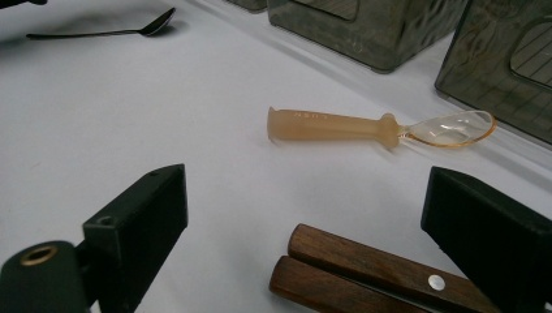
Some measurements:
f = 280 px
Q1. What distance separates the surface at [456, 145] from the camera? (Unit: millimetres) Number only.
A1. 163

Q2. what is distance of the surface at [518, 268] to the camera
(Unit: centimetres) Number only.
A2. 6.1

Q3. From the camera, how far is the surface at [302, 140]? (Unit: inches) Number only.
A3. 7.1

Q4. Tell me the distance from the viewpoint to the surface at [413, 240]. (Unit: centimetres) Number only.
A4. 13.2

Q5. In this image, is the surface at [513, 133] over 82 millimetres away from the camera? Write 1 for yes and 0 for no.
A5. 1

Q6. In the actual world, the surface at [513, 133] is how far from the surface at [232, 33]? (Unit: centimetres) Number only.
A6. 25.2

